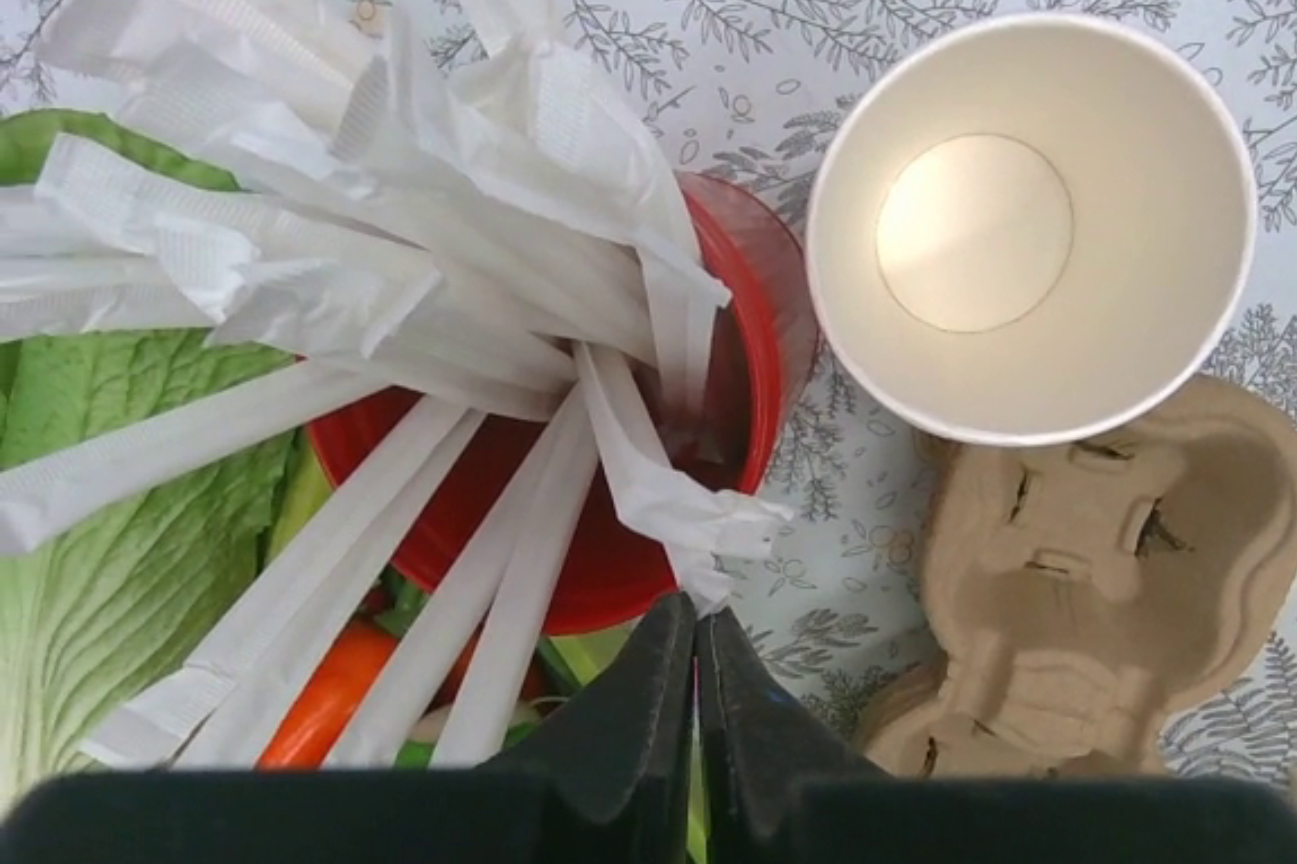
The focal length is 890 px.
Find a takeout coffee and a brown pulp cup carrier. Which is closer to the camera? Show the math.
Takeout coffee: pixel (1029, 226), depth ≈ 27.5 cm
Brown pulp cup carrier: pixel (1110, 571), depth ≈ 30.4 cm
Compare the depths: 27.5 < 30.4
Answer: takeout coffee
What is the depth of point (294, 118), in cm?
10.6
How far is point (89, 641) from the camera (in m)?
0.240
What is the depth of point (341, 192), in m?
0.111
